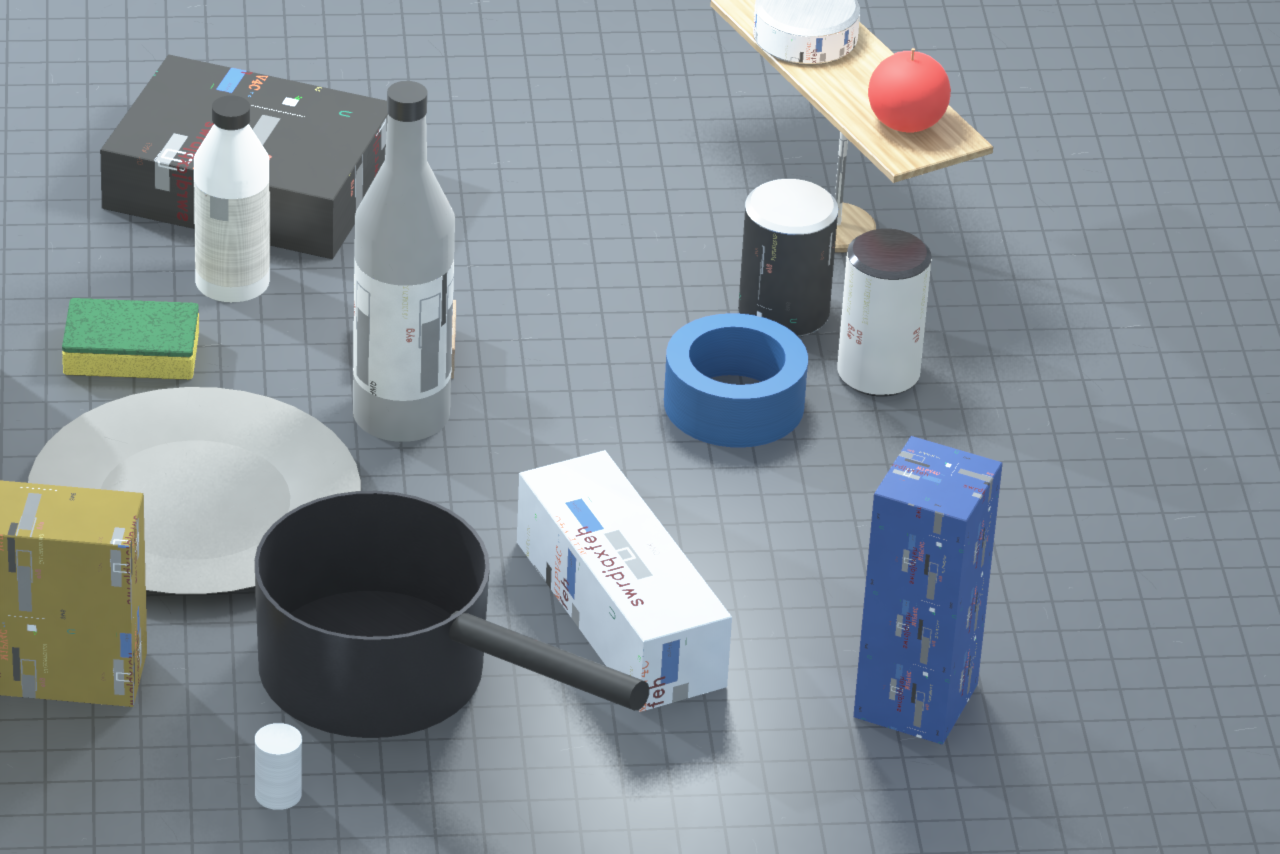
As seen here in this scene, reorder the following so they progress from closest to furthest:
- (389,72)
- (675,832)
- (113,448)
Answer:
(675,832)
(113,448)
(389,72)

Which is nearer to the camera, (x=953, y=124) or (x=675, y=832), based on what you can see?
(x=675, y=832)

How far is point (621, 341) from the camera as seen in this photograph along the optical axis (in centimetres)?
397.8

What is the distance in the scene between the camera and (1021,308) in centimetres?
403.7

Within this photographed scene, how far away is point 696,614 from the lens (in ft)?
11.828

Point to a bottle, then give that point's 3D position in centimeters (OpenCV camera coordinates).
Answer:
(403, 284), at (-17.9, -10.8, 377.0)

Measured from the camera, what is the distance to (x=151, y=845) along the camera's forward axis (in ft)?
11.435

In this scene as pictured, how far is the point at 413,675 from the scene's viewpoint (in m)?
3.556

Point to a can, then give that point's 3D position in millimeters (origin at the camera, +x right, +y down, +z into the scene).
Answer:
[807,29], at (135, -320, 3997)

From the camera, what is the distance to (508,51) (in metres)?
4.303

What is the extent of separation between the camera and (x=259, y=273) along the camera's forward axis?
3992 mm

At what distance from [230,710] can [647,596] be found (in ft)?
1.029

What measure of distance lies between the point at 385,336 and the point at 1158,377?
0.632 metres

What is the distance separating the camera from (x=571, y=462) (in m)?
3.740

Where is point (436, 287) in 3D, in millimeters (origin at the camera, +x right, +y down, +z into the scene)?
(-155, -106, 3784)

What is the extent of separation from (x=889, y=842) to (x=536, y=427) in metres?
0.533

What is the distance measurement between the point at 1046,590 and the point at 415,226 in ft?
1.802

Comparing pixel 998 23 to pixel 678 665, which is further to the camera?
pixel 998 23

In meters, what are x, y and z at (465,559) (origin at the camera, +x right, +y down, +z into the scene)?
(-0.128, 0.097, 3.649)
